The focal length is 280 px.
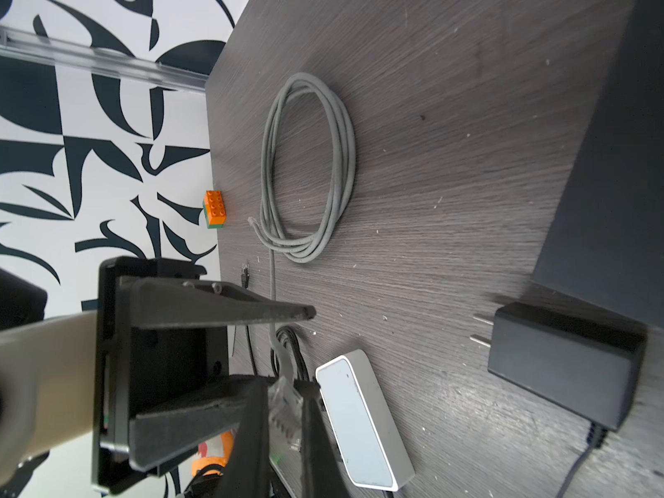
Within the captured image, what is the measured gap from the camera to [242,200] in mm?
502

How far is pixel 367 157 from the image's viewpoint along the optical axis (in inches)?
10.00

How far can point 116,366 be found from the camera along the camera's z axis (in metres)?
0.114

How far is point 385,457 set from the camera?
0.234 m

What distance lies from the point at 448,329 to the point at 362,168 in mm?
144

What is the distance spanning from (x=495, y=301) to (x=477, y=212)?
0.052 m

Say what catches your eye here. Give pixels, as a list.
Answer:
- grey Ethernet cable (301, 254)

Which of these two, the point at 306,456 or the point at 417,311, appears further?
the point at 417,311

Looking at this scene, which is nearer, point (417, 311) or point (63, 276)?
point (417, 311)

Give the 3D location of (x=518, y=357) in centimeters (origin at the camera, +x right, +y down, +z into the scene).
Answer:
(9.1, 5.1, 15.1)

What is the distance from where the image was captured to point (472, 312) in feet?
0.636

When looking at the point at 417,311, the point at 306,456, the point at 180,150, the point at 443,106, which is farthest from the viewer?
the point at 180,150

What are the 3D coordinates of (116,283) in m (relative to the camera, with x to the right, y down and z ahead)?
(-0.107, 0.016, 0.126)

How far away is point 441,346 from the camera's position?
0.212 metres

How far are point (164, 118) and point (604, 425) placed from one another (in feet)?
2.668

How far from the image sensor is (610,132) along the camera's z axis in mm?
123

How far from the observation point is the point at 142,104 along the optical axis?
0.607 m

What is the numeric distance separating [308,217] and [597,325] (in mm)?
252
